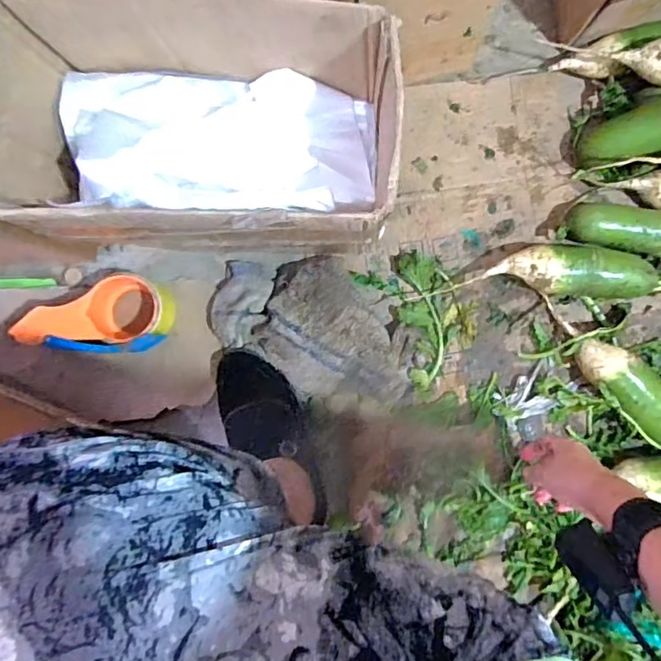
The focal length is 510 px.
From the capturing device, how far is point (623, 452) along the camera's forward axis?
2.100 feet

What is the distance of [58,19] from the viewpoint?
1.576 feet

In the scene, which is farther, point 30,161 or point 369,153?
point 369,153

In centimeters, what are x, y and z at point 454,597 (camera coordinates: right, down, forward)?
(9.3, 19.2, 37.4)

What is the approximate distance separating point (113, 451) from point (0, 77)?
375mm

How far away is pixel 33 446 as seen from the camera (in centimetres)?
30.2

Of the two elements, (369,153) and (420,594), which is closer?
(420,594)

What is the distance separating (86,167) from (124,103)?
11.5 centimetres

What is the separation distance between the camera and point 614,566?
0.383 meters

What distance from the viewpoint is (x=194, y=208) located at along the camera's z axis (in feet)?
1.442

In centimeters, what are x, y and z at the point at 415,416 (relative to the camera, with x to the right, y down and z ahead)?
(11.5, 11.0, 66.1)

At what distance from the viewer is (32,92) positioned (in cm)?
51.5

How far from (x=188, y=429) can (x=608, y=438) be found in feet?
1.783

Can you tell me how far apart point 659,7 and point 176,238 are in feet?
2.182

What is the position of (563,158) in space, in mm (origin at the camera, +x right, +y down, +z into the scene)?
(332, -245, 661)

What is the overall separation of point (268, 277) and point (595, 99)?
20.63 inches

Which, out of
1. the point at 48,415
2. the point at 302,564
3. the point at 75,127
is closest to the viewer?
the point at 302,564

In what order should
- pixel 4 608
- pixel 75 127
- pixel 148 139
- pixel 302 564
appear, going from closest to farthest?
pixel 4 608, pixel 302 564, pixel 148 139, pixel 75 127

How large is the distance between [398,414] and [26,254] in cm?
49.3

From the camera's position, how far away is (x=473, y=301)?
2.194 ft

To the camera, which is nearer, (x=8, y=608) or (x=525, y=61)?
(x=8, y=608)

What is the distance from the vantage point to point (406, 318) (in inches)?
25.78

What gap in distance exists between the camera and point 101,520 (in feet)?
0.903
